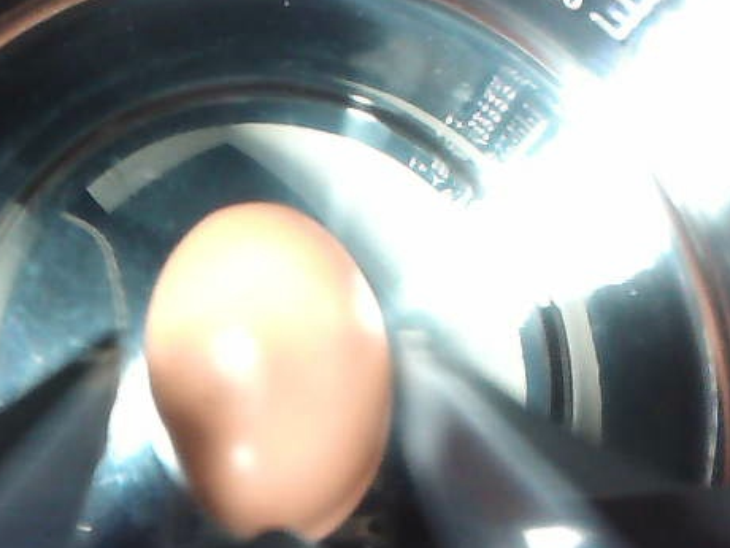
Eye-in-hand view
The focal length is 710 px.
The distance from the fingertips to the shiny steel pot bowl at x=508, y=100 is 8 centimetres.
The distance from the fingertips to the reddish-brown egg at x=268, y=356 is 2 centimetres.
